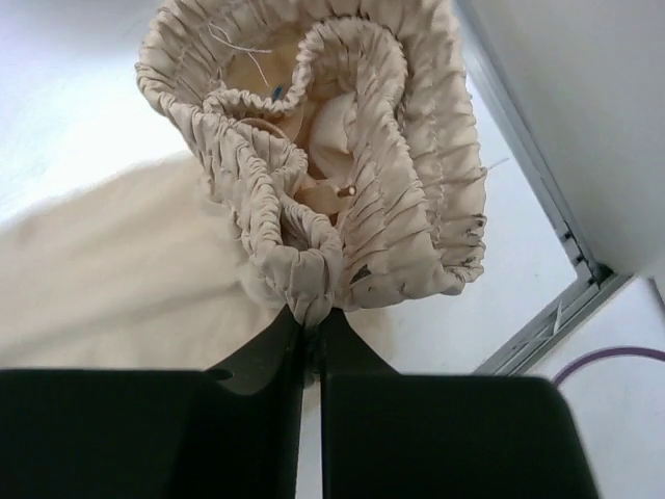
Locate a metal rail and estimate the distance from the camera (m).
(561, 301), 0.40 m
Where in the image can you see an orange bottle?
The camera can't see the orange bottle from here.
